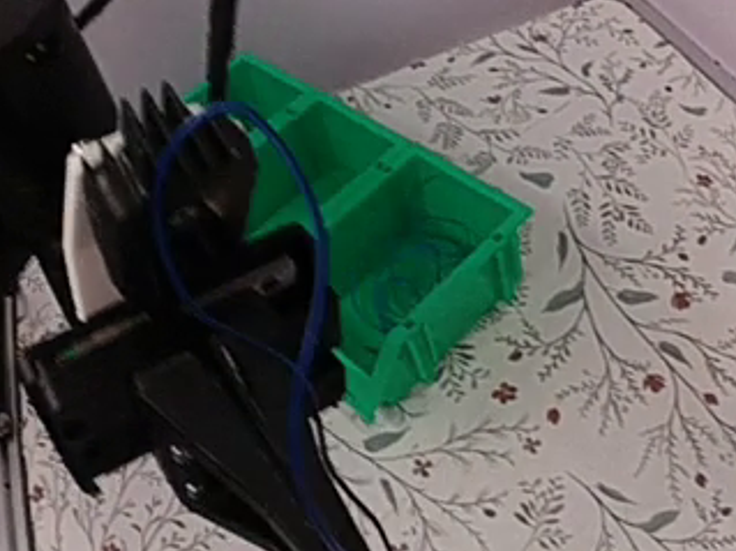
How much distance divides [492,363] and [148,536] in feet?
0.93

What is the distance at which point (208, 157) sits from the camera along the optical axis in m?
0.16

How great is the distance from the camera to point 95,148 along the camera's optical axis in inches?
6.31

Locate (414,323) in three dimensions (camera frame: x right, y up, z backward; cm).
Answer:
(3.0, -3.1, -51.0)

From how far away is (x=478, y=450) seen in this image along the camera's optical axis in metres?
0.53

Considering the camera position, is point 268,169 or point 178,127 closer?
point 178,127

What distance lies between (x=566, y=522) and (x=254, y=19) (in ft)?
1.89

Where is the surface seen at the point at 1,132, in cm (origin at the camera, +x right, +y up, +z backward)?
(-11.7, 4.2, -22.9)

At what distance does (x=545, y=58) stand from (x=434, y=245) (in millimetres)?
260

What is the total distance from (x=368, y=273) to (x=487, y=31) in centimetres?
39.8

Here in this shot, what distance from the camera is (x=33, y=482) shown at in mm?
594

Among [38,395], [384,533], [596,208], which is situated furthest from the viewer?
[596,208]

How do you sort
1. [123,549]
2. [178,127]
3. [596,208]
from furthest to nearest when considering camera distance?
[596,208]
[123,549]
[178,127]

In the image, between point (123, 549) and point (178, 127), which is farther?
point (123, 549)

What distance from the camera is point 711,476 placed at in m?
0.47

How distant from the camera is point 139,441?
23.0 cm

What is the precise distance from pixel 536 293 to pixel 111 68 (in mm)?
491

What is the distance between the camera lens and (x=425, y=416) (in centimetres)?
55.2

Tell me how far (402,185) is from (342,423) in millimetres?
189

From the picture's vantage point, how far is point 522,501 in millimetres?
495

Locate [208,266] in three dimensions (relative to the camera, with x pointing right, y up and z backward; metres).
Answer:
(-0.043, 0.002, -0.213)

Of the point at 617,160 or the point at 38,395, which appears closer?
the point at 38,395

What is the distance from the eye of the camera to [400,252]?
2.117 ft
